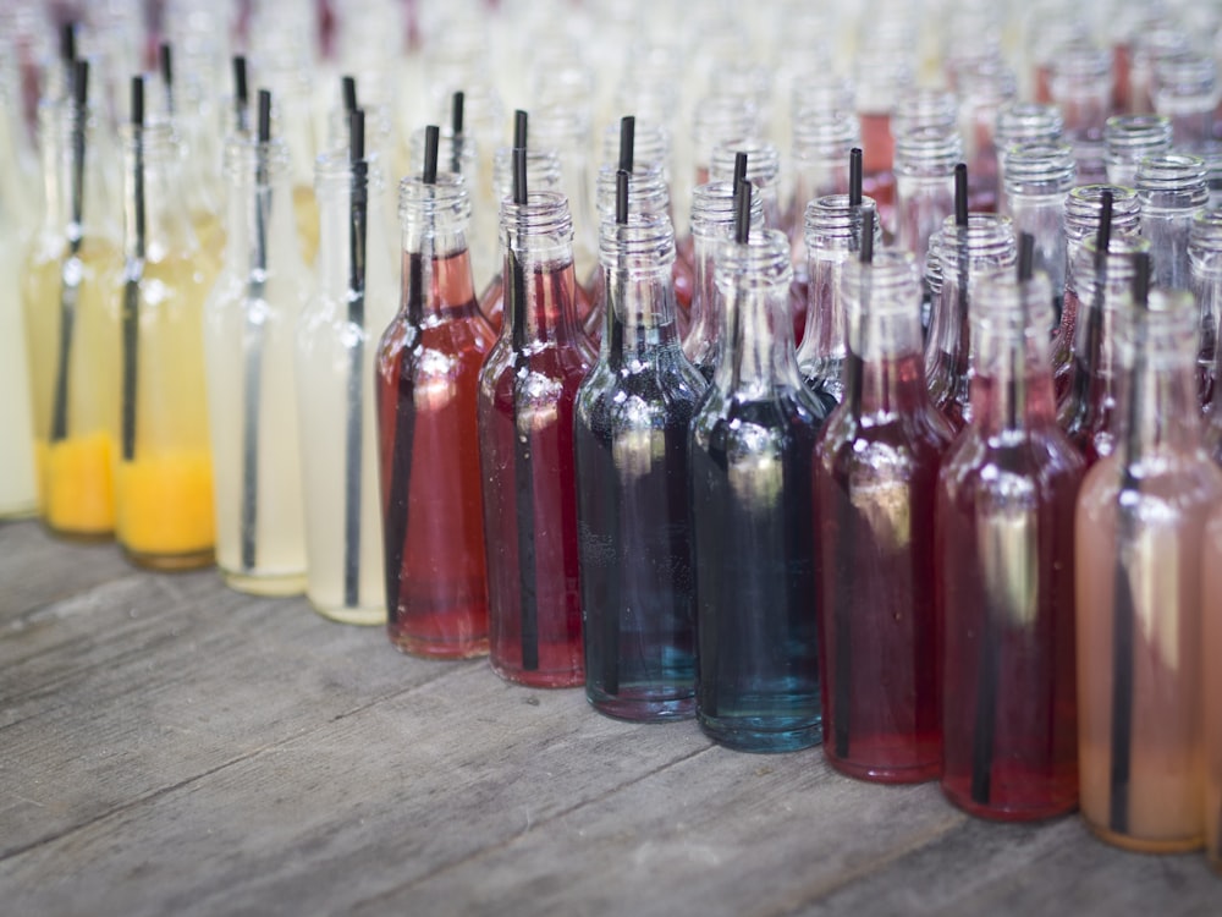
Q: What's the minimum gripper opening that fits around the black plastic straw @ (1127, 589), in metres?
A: 0.005 metres
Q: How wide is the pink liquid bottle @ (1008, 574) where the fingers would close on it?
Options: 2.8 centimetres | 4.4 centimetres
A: 4.4 centimetres
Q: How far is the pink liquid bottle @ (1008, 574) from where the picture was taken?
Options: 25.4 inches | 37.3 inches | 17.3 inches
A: 37.3 inches
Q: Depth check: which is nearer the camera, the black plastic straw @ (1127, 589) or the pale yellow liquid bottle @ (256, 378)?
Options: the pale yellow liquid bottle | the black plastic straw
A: the black plastic straw
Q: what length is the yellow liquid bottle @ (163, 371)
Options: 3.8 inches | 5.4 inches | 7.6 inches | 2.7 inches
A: 7.6 inches
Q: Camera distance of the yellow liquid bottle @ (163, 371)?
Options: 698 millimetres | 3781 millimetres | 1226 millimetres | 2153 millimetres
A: 1226 millimetres
